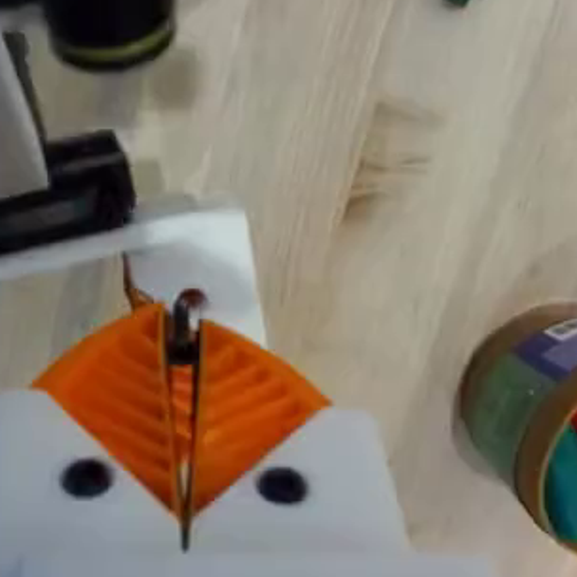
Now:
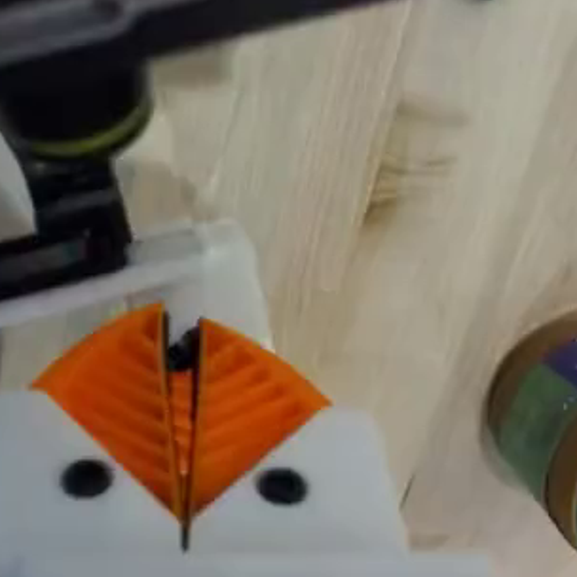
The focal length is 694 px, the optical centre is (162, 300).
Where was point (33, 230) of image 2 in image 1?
[45, 185]
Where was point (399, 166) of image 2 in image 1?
[377, 163]
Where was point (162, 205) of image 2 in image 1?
[157, 190]
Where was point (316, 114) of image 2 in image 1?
[299, 112]
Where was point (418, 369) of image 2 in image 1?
[394, 359]
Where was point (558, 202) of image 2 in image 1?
[526, 200]
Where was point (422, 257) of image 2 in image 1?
[398, 250]
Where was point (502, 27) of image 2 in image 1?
[473, 34]
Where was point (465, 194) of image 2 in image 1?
[440, 191]
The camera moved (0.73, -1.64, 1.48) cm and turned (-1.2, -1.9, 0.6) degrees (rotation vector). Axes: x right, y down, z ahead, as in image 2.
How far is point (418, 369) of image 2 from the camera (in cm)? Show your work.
Same point in image 1: (394, 359)
Lens distortion: small
With the camera's turn undone = (394, 359) rotated by (1.2, 1.9, -0.6) degrees = (420, 342)
Disparity in y = 342 - 369 = -27 px
Pixels from centre = 342 - 300 = 42 px
Depth = (focal length * move down - pixels from centre * move ahead) / disparity = (694 * (-1.64) - 42 * 1.48) / (-27) = (-1138.16 - 62.16) / (-27) = -1200.32 / (-27) = 44.5 cm
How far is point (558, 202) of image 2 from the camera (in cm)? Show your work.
Same point in image 1: (526, 200)
Lens distortion: small
With the camera's turn undone = (526, 200) rotated by (1.2, 1.9, -0.6) degrees = (556, 179)
Disparity in y = 179 - 202 = -23 px
Pixels from centre = 179 - 300 = -121 px
Depth = (focal length * move down - pixels from centre * move ahead) / disparity = (694 * (-1.64) - (-121) * 1.48) / (-23) = (-1138.16 - (-179.08)) / (-23) = -959.08 / (-23) = 41.7 cm
